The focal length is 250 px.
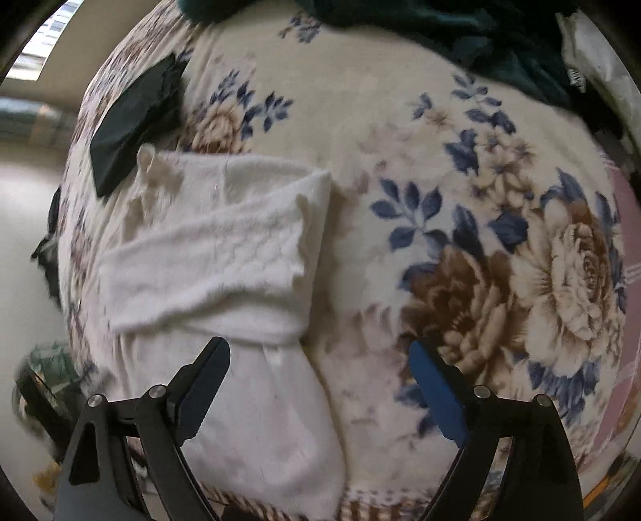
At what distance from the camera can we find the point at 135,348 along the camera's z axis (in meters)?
0.278

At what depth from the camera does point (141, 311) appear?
266 millimetres

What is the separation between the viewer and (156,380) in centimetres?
26.4

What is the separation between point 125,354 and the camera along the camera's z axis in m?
0.289
